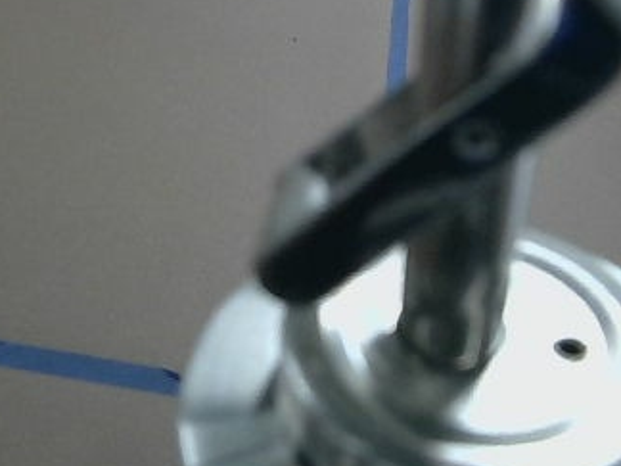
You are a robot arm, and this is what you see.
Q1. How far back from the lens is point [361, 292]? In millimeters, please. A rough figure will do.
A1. 152 millimeters.

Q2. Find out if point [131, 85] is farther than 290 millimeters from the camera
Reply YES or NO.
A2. YES.

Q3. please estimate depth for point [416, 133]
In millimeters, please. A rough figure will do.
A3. 119 millimeters.

